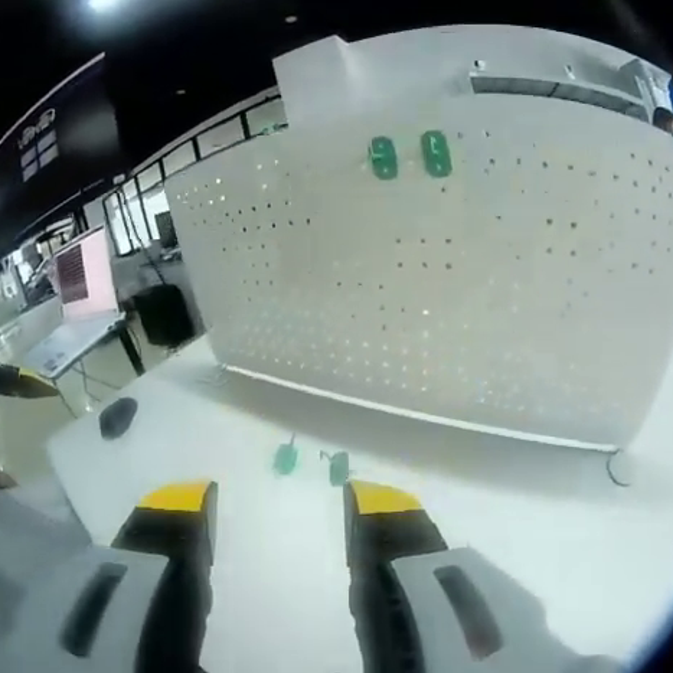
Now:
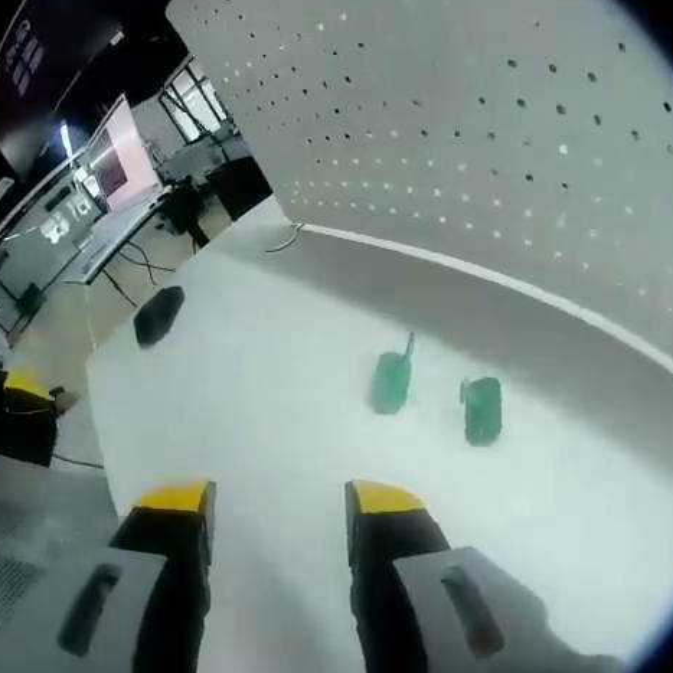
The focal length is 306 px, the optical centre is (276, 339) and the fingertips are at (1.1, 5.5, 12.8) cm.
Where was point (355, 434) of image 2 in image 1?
[266, 501]
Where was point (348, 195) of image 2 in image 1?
[265, 344]
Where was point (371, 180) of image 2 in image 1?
[284, 331]
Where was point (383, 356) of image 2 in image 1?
[282, 449]
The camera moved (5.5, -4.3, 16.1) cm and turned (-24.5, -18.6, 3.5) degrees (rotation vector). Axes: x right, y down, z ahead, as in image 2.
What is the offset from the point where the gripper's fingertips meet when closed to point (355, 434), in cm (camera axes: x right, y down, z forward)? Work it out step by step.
Match in image 1: (266, 501)
Lens distortion: too large to triangulate
Depth ≈ 19.0 cm
Right of the camera ≈ 5.2 cm
Down from the camera ≈ 6.2 cm
Offset = (right, down, depth) - fingertips = (5.2, 6.2, 19.0) - (1.1, 5.5, 12.8) = (4.1, 0.7, 6.2) cm
Between the fingers? no
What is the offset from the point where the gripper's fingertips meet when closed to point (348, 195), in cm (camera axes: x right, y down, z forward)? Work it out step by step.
Match in image 1: (265, 344)
Lens distortion: too large to triangulate
Depth ≈ 27.9 cm
Right of the camera ≈ 7.2 cm
Down from the camera ≈ -14.6 cm
Offset = (right, down, depth) - fingertips = (7.2, -14.6, 27.9) - (1.1, 5.5, 12.8) = (6.1, -20.1, 15.1) cm
Between the fingers? no
